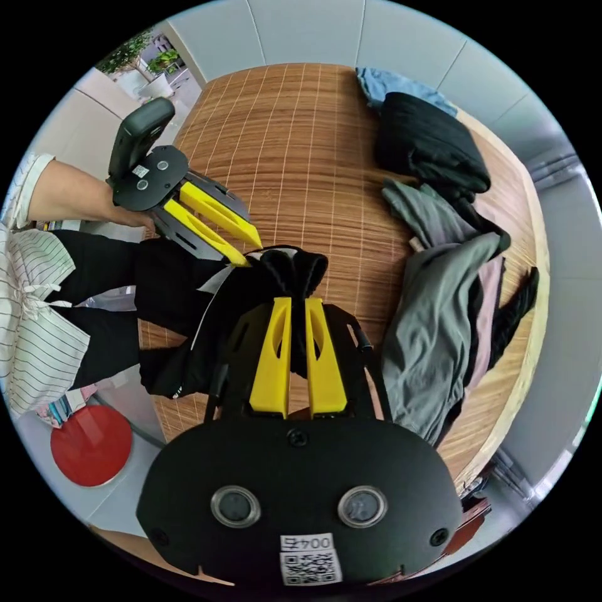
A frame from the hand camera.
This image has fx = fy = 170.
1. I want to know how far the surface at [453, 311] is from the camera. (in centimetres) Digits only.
28.3
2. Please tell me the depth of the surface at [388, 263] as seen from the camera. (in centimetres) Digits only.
31.9
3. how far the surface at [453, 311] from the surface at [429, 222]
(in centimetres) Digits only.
19.1
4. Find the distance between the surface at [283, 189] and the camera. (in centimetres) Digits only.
32.0
